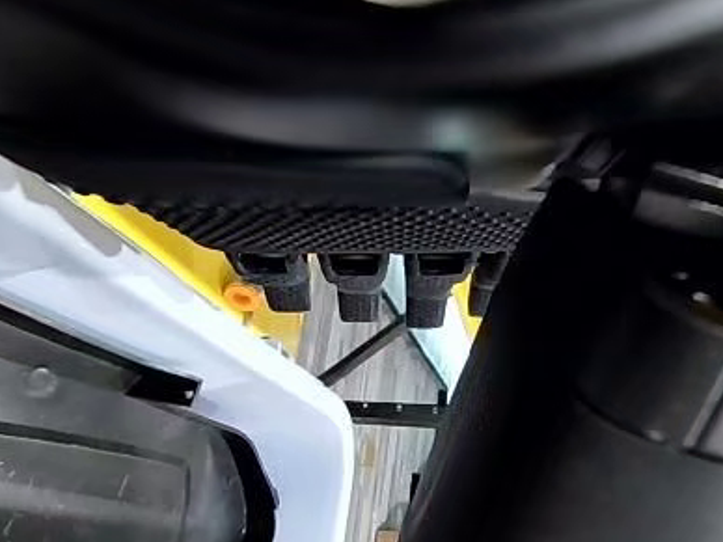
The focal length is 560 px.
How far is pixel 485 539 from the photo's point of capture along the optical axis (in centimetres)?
6.9

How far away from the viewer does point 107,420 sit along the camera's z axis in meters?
0.308

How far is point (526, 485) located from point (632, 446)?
0.045 ft

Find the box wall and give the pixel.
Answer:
(280, 451)

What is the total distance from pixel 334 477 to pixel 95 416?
0.200 metres

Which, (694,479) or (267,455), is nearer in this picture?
(694,479)

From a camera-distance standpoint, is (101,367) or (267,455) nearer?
(101,367)

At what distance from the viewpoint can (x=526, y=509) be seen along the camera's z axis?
2.57 inches

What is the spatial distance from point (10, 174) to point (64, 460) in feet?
0.504

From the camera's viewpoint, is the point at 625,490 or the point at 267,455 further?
the point at 267,455

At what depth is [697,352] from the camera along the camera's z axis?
0.174ft

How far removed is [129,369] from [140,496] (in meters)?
0.074

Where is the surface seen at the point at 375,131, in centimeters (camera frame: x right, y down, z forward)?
(0.1, -1.3, 5.8)

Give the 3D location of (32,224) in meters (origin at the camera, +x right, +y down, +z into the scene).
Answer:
(-0.121, -0.016, 0.223)

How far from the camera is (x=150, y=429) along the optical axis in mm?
332

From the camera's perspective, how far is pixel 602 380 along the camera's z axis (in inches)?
2.29

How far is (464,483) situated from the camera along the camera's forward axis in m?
0.073

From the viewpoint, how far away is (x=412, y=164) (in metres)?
0.060
